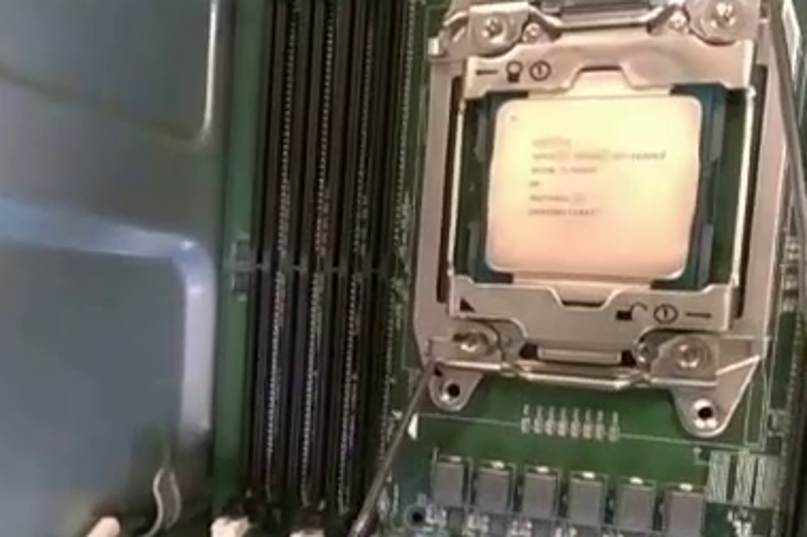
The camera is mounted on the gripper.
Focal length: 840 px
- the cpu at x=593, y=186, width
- 4.3 centimetres
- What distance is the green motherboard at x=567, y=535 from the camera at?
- 19.3 centimetres
